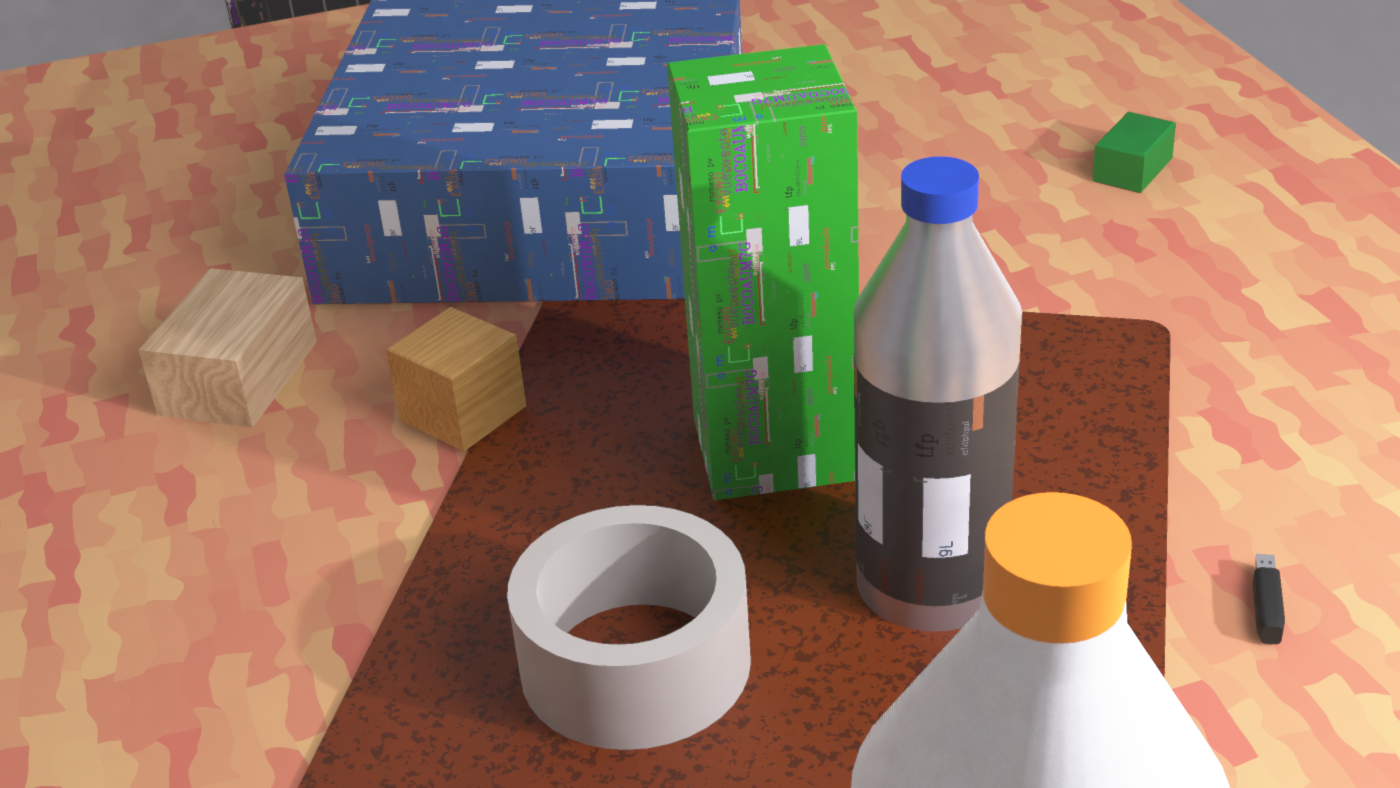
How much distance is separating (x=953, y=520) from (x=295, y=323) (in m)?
0.408

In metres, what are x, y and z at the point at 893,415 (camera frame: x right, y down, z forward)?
(0.078, 0.009, 0.747)

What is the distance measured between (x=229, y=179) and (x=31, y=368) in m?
0.216

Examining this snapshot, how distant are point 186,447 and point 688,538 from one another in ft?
1.007

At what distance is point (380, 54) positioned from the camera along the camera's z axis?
1119mm

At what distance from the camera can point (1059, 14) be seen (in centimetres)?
131.1

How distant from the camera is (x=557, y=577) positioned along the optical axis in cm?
80.1

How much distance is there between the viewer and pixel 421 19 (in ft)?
3.794

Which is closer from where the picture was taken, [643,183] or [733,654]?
[733,654]

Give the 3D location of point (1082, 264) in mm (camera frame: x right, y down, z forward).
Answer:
(217, -73, 1045)

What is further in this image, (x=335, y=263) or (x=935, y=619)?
(x=335, y=263)

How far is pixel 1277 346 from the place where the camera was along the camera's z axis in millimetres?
970

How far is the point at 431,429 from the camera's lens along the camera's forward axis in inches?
37.07

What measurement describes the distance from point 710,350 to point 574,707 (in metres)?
0.179

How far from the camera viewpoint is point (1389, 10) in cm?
305.9

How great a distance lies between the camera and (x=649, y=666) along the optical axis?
0.736m

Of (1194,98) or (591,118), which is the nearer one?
(591,118)
